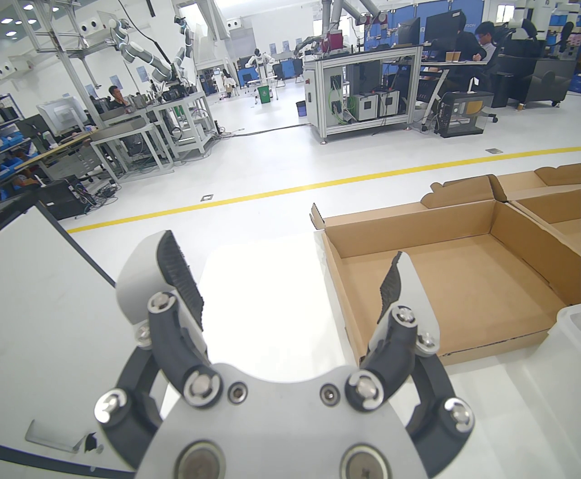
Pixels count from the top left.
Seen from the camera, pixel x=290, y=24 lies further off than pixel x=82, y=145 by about 4.4 ft.
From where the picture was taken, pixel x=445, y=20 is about 6.8 ft away.
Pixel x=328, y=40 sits 8.1 ft from the camera.
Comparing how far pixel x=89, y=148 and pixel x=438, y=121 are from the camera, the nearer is pixel x=438, y=121.
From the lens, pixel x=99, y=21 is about 9.6 ft away.
